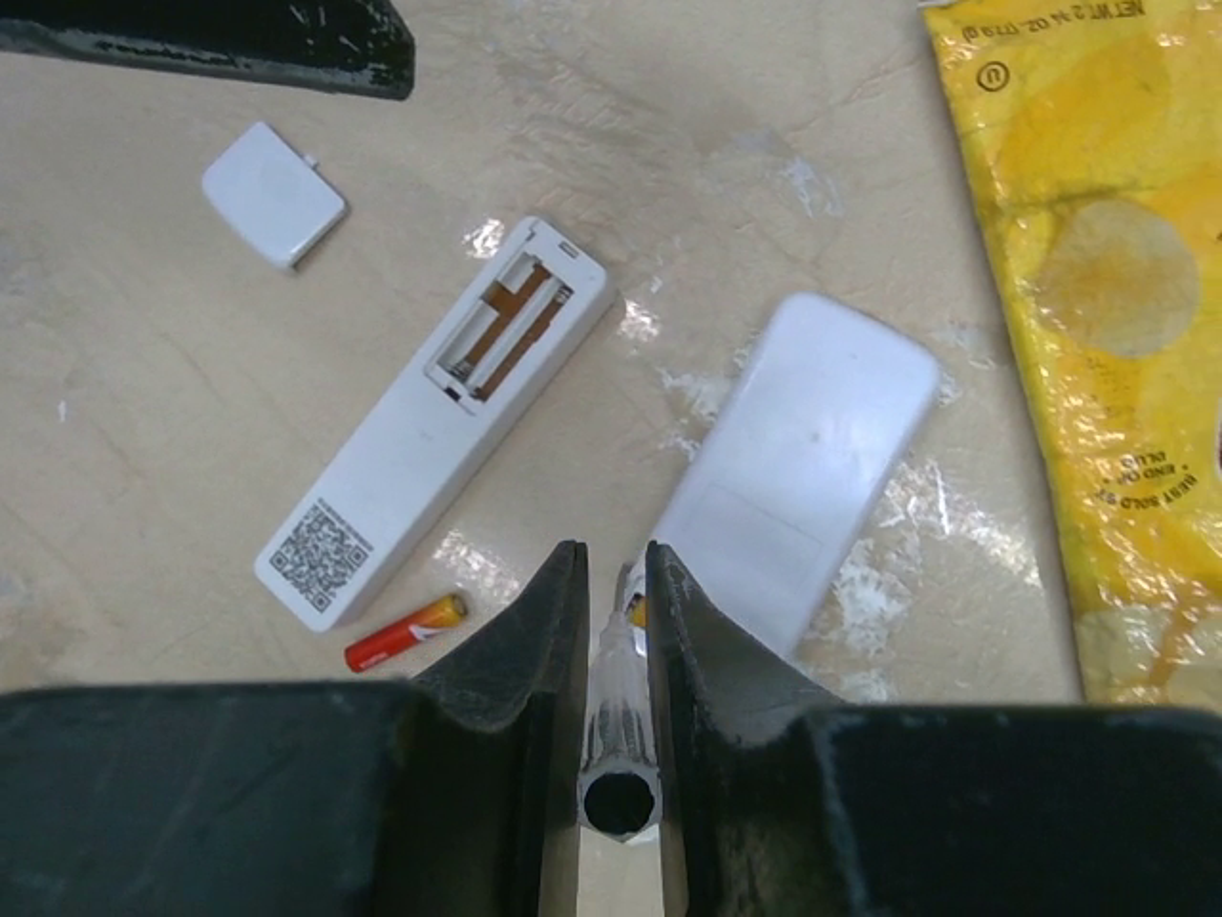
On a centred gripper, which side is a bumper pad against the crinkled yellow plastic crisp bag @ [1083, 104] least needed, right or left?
left
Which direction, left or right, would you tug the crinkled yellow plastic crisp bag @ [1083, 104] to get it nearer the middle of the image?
left
